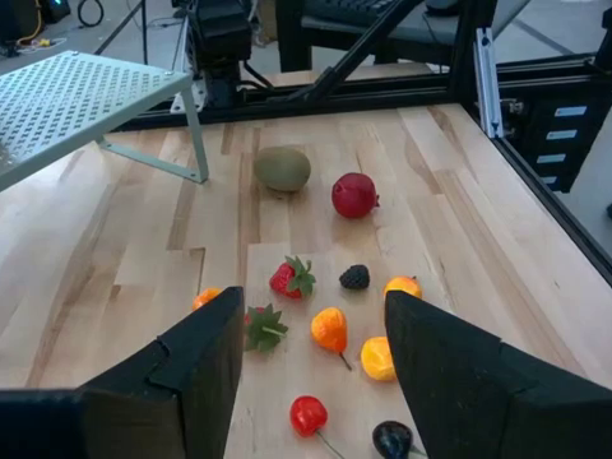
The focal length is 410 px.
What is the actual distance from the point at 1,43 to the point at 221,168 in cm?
421.3

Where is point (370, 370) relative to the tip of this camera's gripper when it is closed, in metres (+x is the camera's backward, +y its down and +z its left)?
(-0.191, 0.082, -0.044)

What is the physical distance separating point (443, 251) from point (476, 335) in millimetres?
346

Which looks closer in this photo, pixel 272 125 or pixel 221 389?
pixel 221 389

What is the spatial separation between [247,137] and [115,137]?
0.21 metres

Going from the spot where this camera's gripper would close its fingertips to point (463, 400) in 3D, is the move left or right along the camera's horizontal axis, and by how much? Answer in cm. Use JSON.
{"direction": "right", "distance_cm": 2.4}

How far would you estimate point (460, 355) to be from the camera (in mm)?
73

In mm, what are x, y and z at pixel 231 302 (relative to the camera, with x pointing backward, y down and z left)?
(-94, 17, 17)

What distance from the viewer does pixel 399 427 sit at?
26.7cm

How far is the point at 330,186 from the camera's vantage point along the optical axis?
0.50 metres

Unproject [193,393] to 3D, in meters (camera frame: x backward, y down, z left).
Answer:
(-0.062, 0.025, 0.017)

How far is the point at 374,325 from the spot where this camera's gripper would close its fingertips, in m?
0.25

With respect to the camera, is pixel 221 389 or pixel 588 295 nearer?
pixel 221 389

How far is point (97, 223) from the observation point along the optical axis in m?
0.46

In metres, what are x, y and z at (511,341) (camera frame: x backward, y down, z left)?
(-0.333, 0.088, -0.161)

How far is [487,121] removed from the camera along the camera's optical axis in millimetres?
578

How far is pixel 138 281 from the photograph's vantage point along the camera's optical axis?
0.39 meters

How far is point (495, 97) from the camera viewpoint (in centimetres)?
57.7

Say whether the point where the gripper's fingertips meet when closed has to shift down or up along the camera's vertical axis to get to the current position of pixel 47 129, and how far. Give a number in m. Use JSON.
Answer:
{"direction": "up", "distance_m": 0.107}

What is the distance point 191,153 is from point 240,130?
0.09 metres

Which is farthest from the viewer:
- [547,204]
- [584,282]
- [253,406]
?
[547,204]

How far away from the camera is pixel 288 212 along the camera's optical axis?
1.527 ft

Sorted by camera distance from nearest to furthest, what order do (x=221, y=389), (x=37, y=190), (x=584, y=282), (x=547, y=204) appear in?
(x=221, y=389) < (x=584, y=282) < (x=547, y=204) < (x=37, y=190)

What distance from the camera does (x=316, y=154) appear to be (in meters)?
0.55

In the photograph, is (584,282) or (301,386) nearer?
(301,386)

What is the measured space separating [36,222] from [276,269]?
0.30 m

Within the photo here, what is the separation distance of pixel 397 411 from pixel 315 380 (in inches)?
2.41
